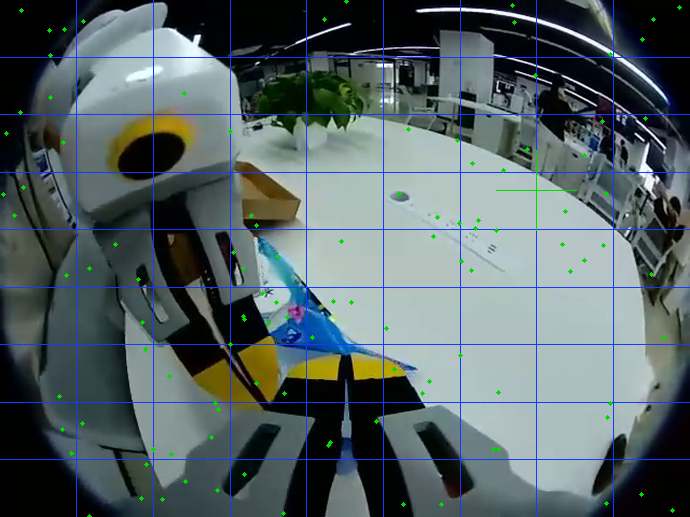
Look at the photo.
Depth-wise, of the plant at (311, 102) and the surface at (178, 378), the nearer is the surface at (178, 378).
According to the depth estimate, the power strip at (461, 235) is 35.5 centimetres from the camera.
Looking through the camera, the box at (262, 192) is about 48.5 centimetres away.
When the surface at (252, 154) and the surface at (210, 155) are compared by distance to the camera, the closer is the surface at (210, 155).
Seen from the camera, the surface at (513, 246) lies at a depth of 32.8 centimetres.
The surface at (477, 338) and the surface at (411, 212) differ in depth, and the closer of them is the surface at (477, 338).
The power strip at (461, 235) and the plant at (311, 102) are 56.3 centimetres apart.
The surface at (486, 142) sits 224.3 centimetres from the camera.
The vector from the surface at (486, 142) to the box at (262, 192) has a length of 295.0 centimetres.
